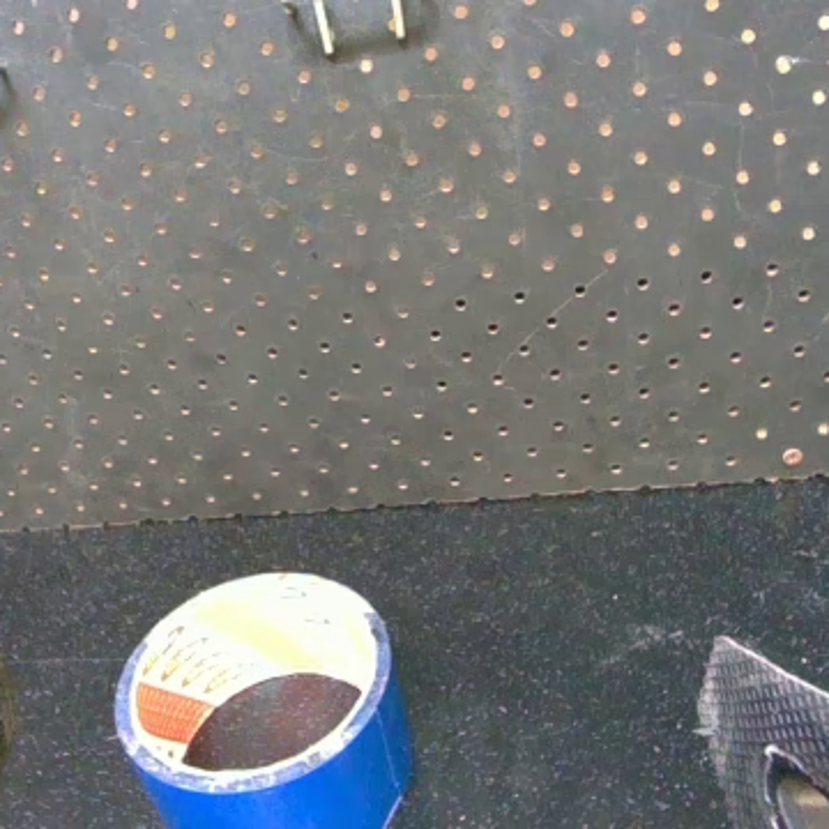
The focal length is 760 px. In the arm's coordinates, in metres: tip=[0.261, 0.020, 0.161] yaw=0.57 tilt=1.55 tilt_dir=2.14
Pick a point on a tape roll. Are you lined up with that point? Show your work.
Tape roll: at (265, 705)
Going straight down, the gripper lands: below the image
Error right in the image: about -0.065 m
Error up in the image: about 0.125 m
Image right, in the arm's axes = (cos(yaw), sin(yaw)) = (cos(0.57), sin(0.57)) = (0.842, 0.540)
Image up, in the arm's axes = (-sin(yaw), cos(yaw)) = (-0.540, 0.842)
Move = error right * image right + error up * image up = -0.065 * (0.842, 0.540) + 0.125 * (-0.540, 0.842) = (-0.122, 0.070) m
Goal = tip + move = (0.261, 0.020) + (-0.122, 0.070) = (0.139, 0.090) m
Length of the move = sqrt((-0.122)^2 + 0.070^2) = 0.141 m
Lined up (within 0.02 m)? 0.141 >= 0.02, so no
